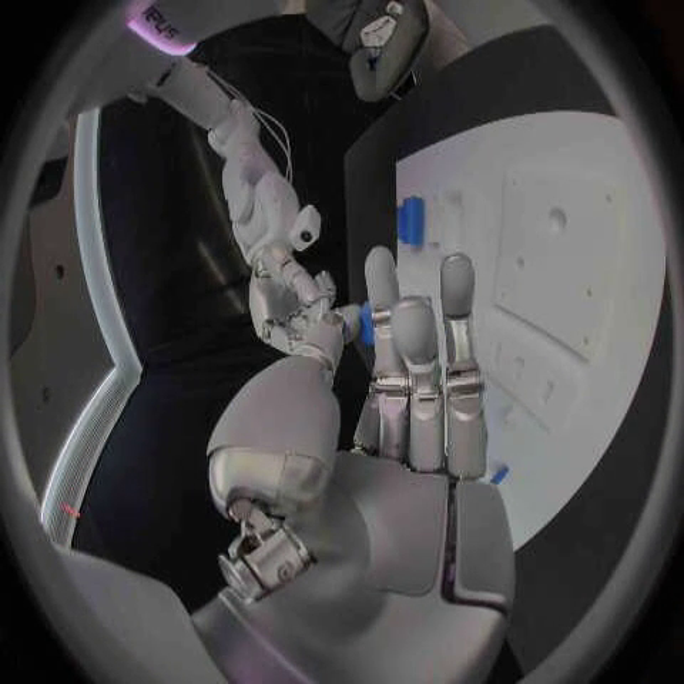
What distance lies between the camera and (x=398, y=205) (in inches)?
12.31

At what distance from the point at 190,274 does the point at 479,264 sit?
4.638 ft

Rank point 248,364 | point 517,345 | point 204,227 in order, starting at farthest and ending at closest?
1. point 248,364
2. point 204,227
3. point 517,345

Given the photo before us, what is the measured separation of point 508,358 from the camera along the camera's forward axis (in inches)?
6.16

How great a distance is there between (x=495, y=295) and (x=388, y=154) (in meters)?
0.302

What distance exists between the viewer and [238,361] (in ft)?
4.328

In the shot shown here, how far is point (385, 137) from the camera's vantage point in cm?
29.5

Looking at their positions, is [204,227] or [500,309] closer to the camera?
[500,309]

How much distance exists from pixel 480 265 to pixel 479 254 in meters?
0.011

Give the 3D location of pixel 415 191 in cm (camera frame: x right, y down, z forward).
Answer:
(11.2, -19.2, 25.7)

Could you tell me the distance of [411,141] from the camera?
234 millimetres

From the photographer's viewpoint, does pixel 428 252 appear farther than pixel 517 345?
Yes

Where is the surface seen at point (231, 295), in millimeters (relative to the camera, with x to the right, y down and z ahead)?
(-765, -251, 1150)

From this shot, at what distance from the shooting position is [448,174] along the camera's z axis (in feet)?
0.616

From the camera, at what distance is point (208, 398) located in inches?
42.58

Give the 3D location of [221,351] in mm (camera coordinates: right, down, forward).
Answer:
(-987, 59, 1349)

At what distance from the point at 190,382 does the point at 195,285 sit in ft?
1.887

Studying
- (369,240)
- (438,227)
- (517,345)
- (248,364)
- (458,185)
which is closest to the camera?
(517,345)

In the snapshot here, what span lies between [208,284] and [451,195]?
4.413 ft

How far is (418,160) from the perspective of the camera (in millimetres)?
230

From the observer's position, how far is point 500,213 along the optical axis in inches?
5.33

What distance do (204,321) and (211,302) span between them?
14.7 cm

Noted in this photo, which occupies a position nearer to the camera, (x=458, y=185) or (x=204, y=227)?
(x=458, y=185)
